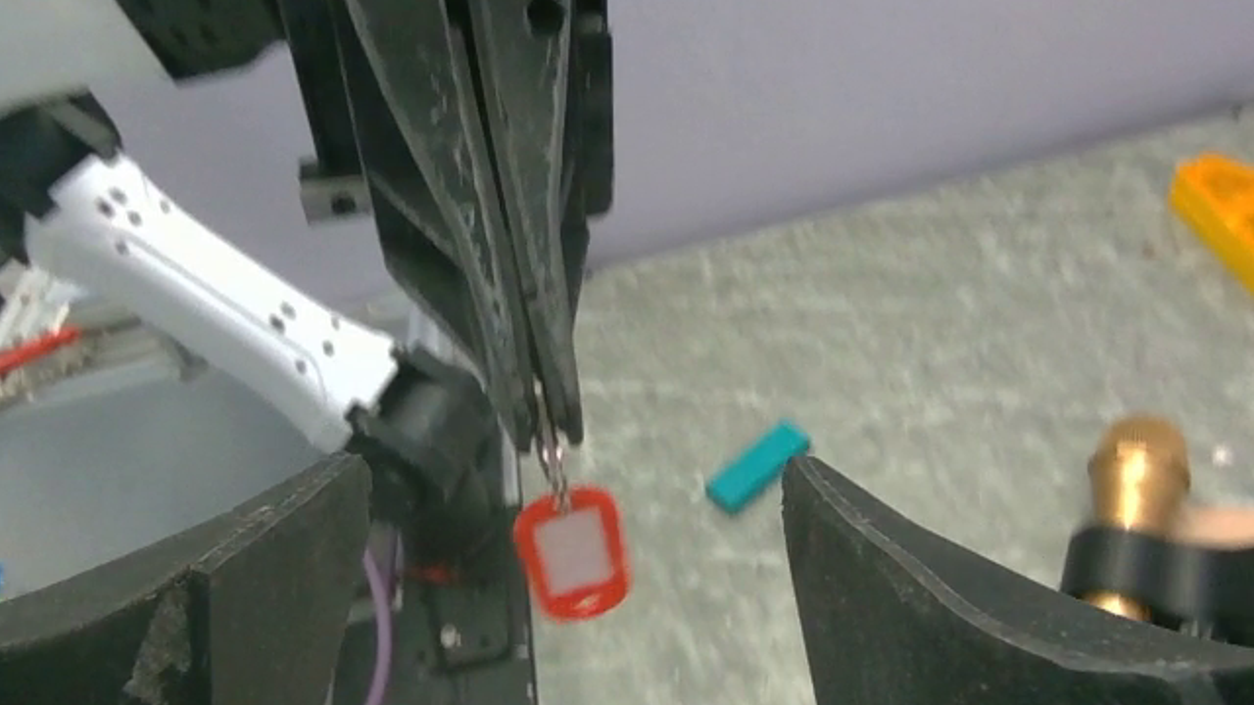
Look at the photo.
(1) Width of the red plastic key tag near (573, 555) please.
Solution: 21 millimetres
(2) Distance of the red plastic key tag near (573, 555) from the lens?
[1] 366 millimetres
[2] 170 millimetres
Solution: [2] 170 millimetres
